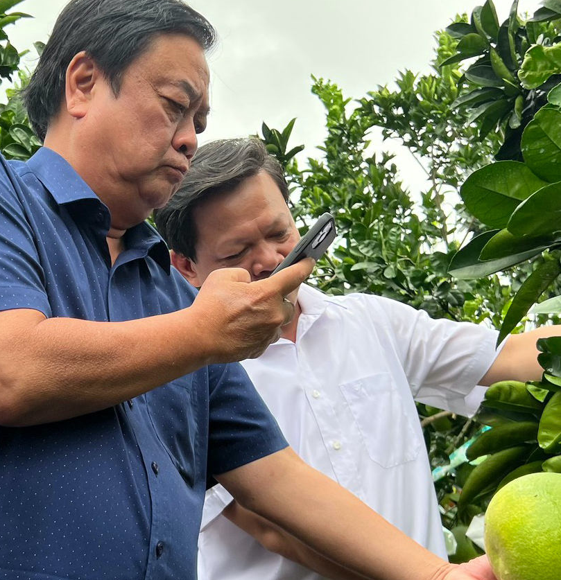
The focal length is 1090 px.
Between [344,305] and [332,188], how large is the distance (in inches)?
89.5

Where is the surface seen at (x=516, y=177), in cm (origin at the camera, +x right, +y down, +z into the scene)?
(19, -9, 87)

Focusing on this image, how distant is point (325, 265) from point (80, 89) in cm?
224

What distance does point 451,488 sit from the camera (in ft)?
9.70

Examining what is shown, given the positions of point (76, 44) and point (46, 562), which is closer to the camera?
point (46, 562)

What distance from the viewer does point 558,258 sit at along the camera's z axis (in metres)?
0.91

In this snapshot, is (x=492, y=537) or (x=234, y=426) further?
(x=234, y=426)

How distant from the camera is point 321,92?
15.5ft

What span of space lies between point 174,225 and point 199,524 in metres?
0.99

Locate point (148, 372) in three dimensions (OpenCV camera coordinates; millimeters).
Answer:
(-146, 91, 1208)

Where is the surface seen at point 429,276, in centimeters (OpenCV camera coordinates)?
(48, -4, 351)

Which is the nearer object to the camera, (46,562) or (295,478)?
(46,562)

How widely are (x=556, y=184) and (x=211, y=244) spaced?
1.42 m

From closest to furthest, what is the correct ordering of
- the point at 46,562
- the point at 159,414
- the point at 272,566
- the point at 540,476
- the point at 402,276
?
the point at 540,476, the point at 46,562, the point at 159,414, the point at 272,566, the point at 402,276

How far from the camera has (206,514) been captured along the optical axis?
189cm

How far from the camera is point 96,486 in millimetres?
1226

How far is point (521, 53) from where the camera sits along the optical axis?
1.60 m

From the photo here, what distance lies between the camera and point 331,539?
152 centimetres

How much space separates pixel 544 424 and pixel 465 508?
0.33 metres

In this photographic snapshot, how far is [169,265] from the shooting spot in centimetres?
168

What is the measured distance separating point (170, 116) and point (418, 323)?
2.68ft

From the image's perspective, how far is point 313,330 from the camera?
6.90ft

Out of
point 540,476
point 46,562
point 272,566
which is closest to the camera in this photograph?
point 540,476
